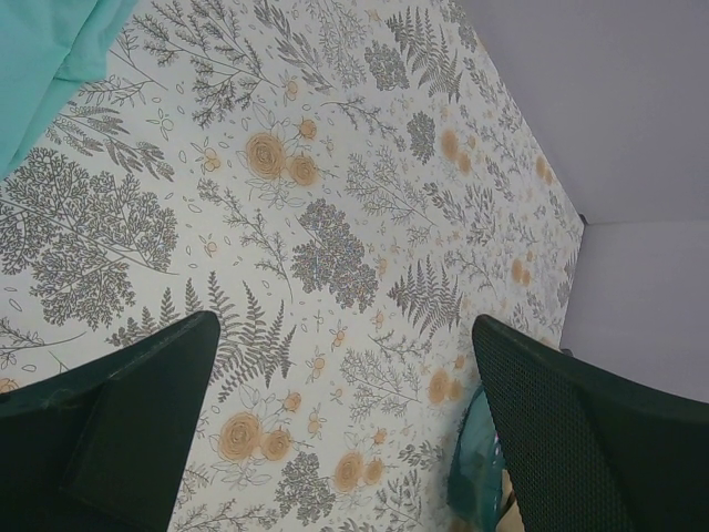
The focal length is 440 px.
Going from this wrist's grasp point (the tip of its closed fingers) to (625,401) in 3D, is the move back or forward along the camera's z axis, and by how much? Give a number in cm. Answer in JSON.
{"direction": "back", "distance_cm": 7.4}

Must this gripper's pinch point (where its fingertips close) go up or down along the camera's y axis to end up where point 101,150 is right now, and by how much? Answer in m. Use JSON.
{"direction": "up", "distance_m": 0.096}

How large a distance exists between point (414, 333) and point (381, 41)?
0.330 metres

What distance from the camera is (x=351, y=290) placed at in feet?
1.463

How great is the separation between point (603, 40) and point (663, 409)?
67.6 cm

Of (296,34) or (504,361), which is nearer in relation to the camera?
(504,361)

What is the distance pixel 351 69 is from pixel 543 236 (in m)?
0.512

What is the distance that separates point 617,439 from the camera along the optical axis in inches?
2.77

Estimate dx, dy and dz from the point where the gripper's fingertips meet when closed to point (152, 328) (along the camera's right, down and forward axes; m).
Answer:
(-0.136, 0.024, 0.159)

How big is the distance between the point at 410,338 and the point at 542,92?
466 mm

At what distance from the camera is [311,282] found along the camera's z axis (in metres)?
0.409

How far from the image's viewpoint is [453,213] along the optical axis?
575 millimetres

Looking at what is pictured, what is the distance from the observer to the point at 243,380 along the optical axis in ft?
1.183

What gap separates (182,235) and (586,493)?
0.989 feet

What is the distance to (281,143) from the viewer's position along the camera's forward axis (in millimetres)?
382

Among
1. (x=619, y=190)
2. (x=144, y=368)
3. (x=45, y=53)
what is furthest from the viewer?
(x=619, y=190)

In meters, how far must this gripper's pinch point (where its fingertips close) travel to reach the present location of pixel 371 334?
0.324

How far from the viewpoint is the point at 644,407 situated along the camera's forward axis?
72 millimetres

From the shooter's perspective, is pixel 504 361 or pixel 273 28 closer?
pixel 504 361

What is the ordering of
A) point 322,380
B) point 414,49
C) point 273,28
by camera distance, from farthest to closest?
1. point 414,49
2. point 322,380
3. point 273,28

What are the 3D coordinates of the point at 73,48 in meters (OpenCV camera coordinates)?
(-0.163, -0.133, 0.257)

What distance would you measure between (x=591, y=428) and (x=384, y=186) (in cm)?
41.6

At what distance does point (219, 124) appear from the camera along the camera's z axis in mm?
340

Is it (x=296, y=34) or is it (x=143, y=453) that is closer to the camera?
(x=143, y=453)

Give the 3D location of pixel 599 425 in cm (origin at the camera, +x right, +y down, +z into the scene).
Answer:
(4.5, 2.7, 7.5)

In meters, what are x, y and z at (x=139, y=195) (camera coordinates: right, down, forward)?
(-0.143, -0.052, 0.299)

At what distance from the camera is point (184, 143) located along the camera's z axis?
32.1 centimetres
